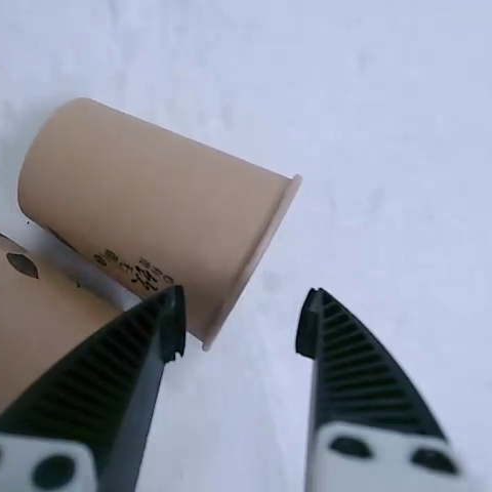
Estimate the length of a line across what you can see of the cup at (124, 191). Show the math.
Actual size ≈ 8.6 cm
Opposite edges: (34, 141), (256, 265)
Size in pixels = √((256 − 34)² + (265 − 141)²) = 254 px
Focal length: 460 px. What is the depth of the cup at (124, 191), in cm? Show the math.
Depth = focal length × actual size / size in pixels = 460 × 8.6 / 254 = 15.6 cm
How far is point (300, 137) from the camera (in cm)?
20.8
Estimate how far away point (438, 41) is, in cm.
20.7
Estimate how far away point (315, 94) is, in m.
0.208
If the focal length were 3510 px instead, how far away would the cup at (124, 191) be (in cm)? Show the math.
Depth = focal length × actual size / size in pixels = 3510 × 8.6 / 254 = 118.8 cm
